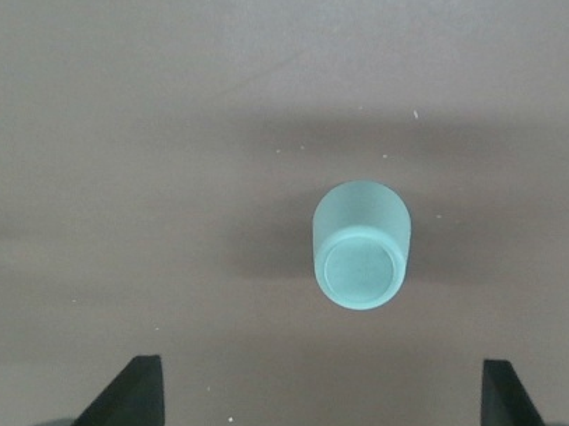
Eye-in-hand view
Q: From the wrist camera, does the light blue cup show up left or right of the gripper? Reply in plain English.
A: Relative to the gripper, the light blue cup is on the right.
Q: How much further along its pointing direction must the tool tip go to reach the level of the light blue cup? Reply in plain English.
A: The forward distance from the fingertips along the gripper's pointing direction to the light blue cup is 18.3 cm.
